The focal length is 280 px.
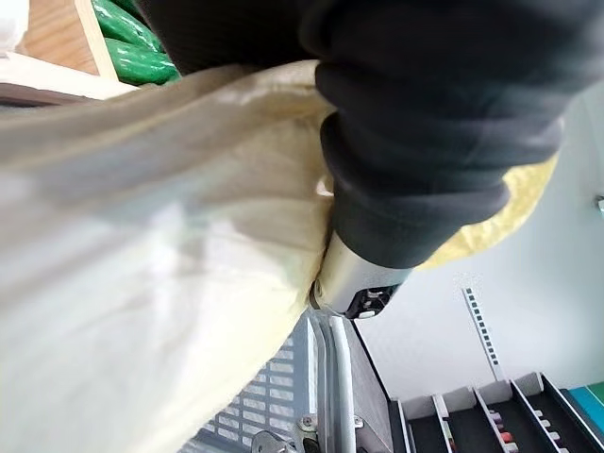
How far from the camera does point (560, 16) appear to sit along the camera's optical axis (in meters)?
0.047

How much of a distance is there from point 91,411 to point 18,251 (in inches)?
1.85

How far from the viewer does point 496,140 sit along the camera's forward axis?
65mm

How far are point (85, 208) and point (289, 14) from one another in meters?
0.085

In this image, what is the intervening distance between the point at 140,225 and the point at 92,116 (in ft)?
0.125

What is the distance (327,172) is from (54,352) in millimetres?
100

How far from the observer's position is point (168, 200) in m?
0.094

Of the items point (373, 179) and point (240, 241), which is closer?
point (373, 179)

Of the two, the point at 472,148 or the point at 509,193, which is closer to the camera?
the point at 472,148

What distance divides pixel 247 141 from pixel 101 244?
57 mm

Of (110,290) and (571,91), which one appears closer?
(571,91)

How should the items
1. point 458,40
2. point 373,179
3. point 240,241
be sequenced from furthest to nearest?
1. point 240,241
2. point 373,179
3. point 458,40

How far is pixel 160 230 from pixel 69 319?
0.033 metres

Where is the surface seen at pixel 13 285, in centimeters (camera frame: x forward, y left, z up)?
(7.1, 7.4, -1.3)

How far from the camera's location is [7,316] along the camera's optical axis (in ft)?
0.229

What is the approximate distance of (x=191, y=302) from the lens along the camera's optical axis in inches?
3.73

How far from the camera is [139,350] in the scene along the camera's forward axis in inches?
3.41

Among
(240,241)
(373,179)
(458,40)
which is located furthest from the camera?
(240,241)

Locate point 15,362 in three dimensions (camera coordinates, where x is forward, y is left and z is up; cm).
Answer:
(7.0, 7.3, -3.2)

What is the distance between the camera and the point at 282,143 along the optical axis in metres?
0.107

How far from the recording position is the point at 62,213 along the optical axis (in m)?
0.081

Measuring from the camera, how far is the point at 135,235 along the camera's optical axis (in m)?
0.088

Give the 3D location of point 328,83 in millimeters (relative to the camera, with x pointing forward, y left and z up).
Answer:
(72, -5, 38)
